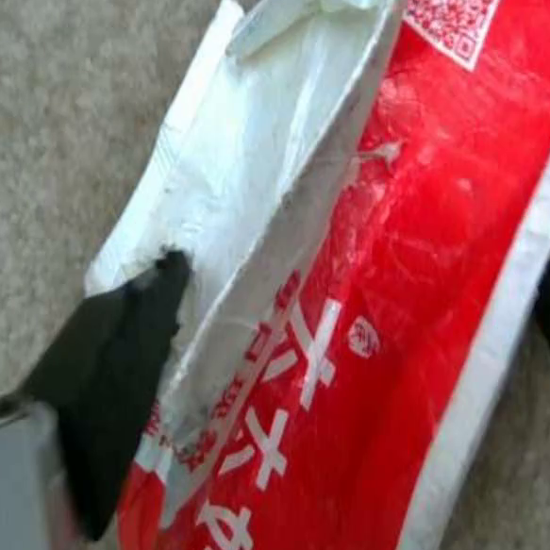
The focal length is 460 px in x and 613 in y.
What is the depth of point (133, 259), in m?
0.11
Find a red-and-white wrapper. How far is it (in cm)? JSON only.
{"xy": [392, 277], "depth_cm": 10.0}
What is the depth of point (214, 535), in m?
0.10
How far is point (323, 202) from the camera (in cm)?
9.7
